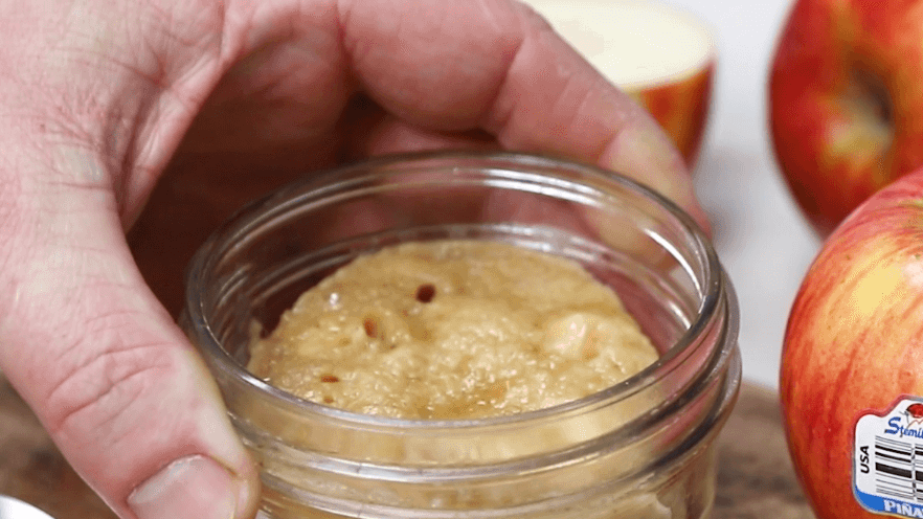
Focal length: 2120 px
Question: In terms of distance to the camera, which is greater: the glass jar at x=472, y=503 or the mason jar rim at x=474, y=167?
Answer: the mason jar rim

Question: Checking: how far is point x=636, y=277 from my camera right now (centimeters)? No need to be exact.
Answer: 33 centimeters

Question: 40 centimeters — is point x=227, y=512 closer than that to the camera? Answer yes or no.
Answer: yes

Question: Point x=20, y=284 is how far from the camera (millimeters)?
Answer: 262 millimeters

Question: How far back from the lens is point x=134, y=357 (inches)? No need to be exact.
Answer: 10 inches

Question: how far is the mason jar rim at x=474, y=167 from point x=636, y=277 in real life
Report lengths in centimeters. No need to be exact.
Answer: 3 centimeters

